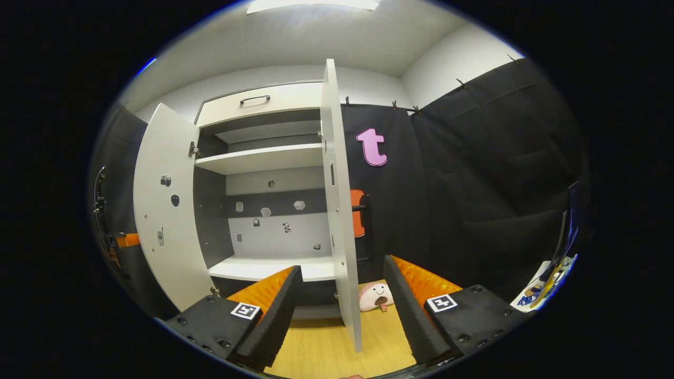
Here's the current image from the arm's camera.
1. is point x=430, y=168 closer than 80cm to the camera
yes
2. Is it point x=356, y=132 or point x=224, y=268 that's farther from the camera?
point x=356, y=132
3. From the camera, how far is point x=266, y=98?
around 20.1cm
